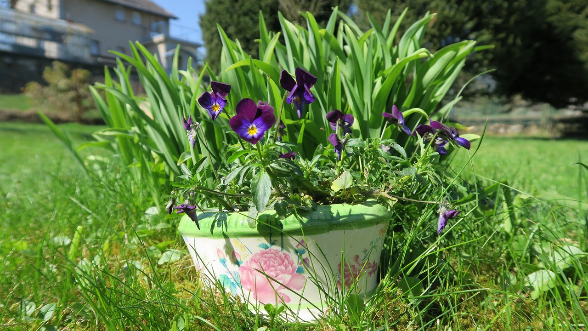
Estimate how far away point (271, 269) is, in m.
0.420
